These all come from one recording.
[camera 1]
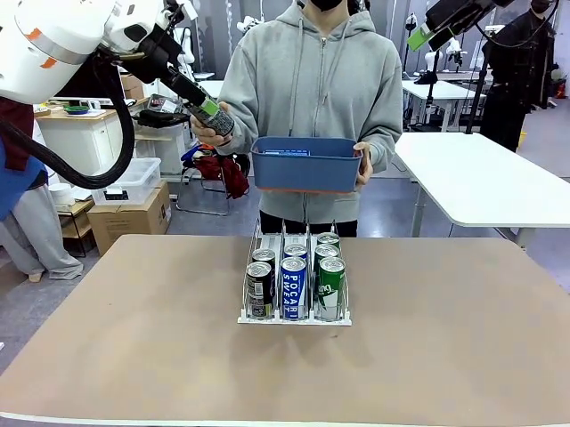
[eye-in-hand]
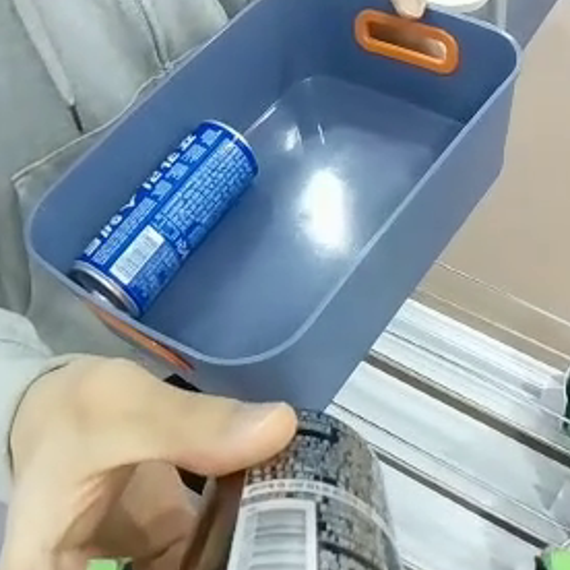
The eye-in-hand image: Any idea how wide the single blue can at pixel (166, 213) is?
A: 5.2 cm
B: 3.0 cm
A: 5.2 cm
